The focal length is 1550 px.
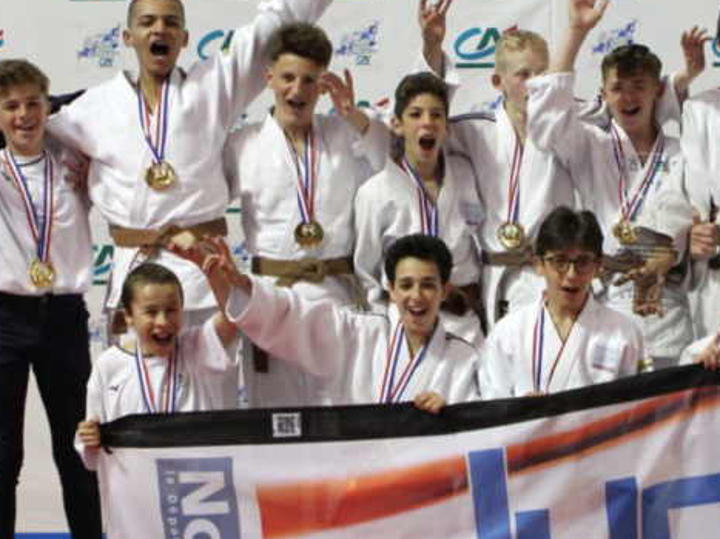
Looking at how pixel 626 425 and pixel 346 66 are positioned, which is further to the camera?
pixel 346 66

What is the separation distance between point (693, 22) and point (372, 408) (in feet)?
9.23

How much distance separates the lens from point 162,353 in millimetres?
4759

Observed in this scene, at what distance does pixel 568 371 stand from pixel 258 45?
1.60 meters

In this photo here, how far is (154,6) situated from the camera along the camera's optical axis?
5262mm

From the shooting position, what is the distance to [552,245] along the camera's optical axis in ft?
15.6

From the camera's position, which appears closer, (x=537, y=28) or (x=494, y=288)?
(x=494, y=288)

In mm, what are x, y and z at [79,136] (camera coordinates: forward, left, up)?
(5285, 933, 445)

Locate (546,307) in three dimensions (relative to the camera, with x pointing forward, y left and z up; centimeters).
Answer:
(484, -59, -12)

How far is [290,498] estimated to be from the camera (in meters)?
4.31

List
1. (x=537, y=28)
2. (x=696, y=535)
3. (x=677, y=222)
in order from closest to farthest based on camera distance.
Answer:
(x=696, y=535) < (x=677, y=222) < (x=537, y=28)

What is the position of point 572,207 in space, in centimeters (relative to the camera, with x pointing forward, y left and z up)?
(548, -76, 22)

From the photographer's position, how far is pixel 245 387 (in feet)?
17.3

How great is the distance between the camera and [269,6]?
5.40m

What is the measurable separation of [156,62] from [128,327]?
964mm

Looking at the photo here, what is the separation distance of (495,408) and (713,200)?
1399mm

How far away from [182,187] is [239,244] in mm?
1353

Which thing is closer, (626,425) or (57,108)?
(626,425)

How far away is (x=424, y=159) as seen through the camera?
17.4 feet

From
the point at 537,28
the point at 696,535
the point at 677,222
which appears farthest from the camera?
the point at 537,28

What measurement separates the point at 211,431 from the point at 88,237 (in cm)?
113

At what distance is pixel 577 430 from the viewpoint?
4242 mm

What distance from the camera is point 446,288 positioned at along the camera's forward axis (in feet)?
16.5
